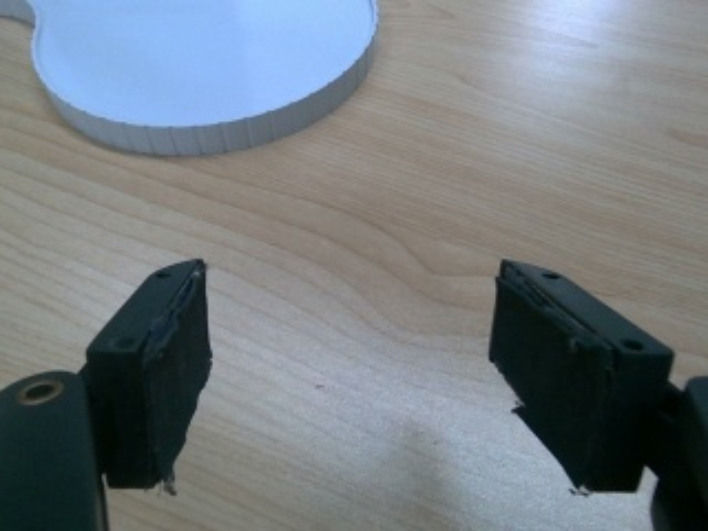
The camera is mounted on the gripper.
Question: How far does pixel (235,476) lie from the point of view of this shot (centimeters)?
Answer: 13cm.

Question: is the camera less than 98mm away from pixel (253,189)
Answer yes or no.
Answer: No.

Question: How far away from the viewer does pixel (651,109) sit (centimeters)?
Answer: 22cm.

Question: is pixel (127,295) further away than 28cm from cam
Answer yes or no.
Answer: No.

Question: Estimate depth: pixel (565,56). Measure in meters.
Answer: 0.24m.

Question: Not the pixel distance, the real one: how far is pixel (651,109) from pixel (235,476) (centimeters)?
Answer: 23cm.

